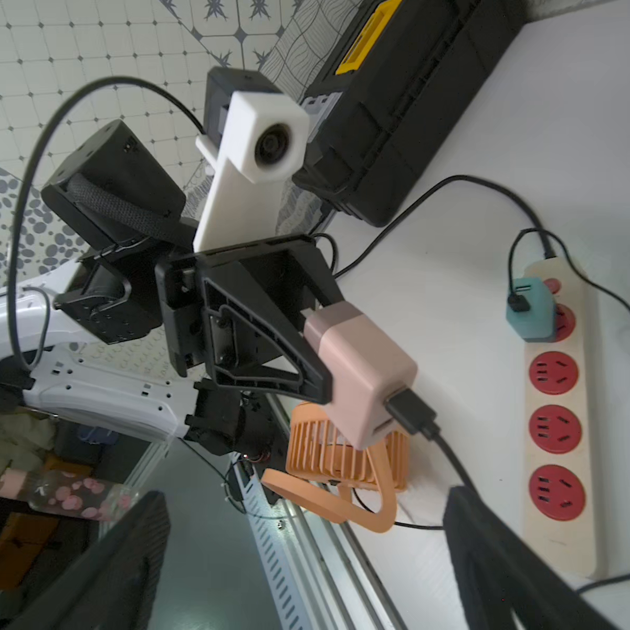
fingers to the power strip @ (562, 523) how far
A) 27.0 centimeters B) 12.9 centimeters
A
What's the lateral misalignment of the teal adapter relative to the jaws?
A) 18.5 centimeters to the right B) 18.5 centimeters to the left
A
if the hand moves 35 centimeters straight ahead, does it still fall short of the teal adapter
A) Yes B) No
B
